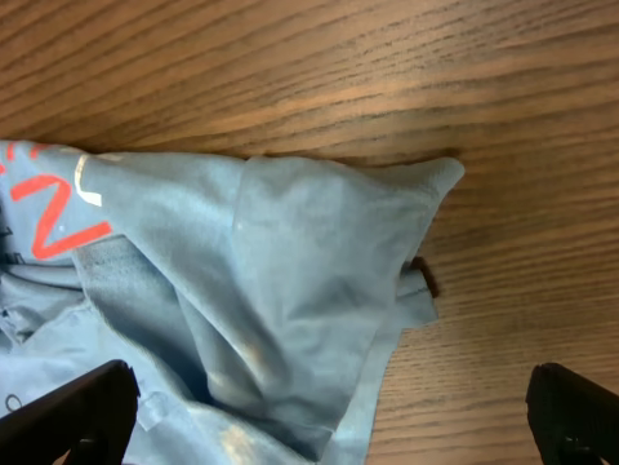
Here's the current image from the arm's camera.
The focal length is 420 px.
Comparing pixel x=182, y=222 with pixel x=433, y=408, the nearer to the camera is pixel x=182, y=222.
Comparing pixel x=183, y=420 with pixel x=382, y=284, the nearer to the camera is pixel x=382, y=284.
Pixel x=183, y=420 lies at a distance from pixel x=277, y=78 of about 7.9 in.
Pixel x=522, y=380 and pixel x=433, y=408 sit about 1.9 in from each other.
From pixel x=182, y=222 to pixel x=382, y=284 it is 3.6 in.
